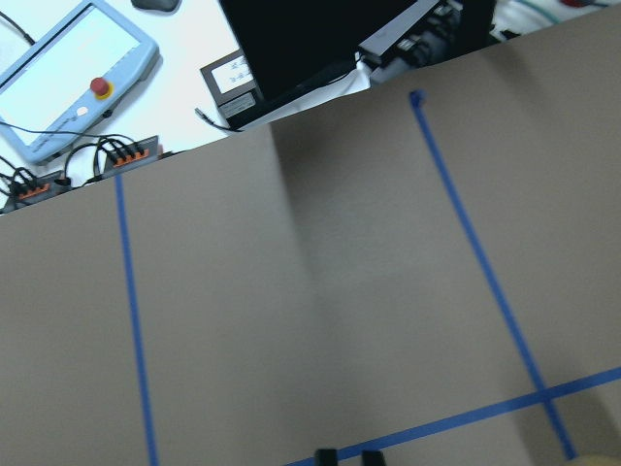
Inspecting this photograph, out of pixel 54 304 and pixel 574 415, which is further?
pixel 54 304

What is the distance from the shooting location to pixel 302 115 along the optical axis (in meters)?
0.583

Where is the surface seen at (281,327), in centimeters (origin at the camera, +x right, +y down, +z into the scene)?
(-3.3, 10.6, 49.6)

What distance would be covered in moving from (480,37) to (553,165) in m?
0.198

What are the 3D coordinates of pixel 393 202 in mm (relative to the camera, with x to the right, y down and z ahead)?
(95, -34, 521)

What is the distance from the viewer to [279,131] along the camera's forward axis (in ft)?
1.905

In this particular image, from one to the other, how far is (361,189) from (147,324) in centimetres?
29.7

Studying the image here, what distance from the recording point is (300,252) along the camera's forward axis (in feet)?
1.710

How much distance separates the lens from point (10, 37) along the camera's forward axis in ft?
2.815

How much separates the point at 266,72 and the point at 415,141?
0.639 feet

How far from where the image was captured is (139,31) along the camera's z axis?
780 mm

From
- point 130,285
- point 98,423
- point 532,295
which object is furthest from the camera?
point 130,285

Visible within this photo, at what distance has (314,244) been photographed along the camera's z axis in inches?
20.53

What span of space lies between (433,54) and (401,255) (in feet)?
1.054

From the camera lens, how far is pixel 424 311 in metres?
0.474

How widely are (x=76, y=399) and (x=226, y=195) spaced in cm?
29.3

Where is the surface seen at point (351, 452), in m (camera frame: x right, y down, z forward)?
(0.039, 0.218, 0.442)

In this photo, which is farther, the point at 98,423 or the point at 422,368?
the point at 98,423

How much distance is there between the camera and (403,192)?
1.712 feet

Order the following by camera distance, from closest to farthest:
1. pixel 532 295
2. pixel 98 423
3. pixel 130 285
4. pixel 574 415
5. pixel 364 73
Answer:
pixel 574 415 < pixel 532 295 < pixel 98 423 < pixel 130 285 < pixel 364 73

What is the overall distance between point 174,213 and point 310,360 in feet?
0.835

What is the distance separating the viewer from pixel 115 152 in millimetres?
712

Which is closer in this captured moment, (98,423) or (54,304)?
(98,423)
